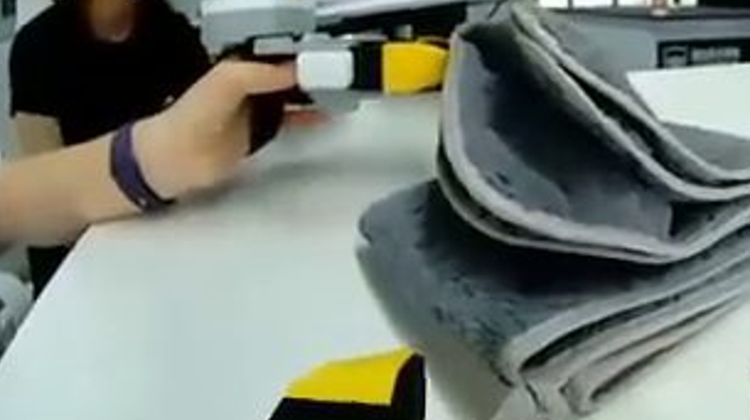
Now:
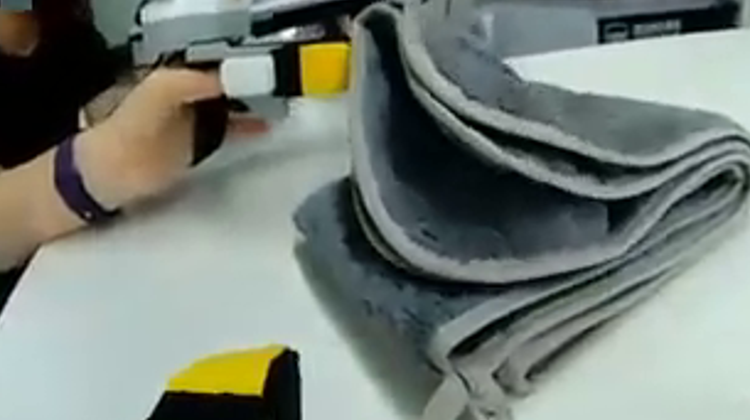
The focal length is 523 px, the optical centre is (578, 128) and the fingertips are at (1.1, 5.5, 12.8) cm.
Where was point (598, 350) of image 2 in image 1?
[659, 376]
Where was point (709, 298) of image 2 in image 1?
out of view
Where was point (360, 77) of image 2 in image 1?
[458, 73]
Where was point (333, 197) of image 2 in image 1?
[409, 202]
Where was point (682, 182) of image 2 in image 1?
[748, 208]
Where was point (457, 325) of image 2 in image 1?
[530, 336]
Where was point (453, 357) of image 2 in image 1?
[524, 369]
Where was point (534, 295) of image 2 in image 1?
[605, 312]
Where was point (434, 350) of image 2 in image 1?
[504, 361]
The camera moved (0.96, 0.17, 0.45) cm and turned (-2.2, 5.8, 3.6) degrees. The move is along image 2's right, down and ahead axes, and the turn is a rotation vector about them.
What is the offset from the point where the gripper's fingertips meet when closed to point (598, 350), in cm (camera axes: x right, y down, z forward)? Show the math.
Same point in image 1: (659, 376)
Lens distortion: too large to triangulate
Depth by eye ≈ 17.3 cm
Right of the camera ≈ 0.7 cm
Down from the camera ≈ 7.9 cm
From the fingertips = (right, down, depth) - fingertips = (0.7, 7.9, 17.3) - (1.1, 5.5, 12.8) = (-0.4, 2.4, 4.5) cm
Is that point where the fingertips would close? no
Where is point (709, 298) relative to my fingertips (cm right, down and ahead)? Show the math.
Same point in image 1: out of view, so can't triangulate
Depth by eye ≈ 19.8 cm
Right of the camera ≈ 5.3 cm
Down from the camera ≈ 6.9 cm
From the fingertips = (right, down, depth) - fingertips = (5.3, 6.9, 19.8) - (1.1, 5.5, 12.8) = (4.2, 1.4, 7.0) cm
Is that point where the fingertips would close? no
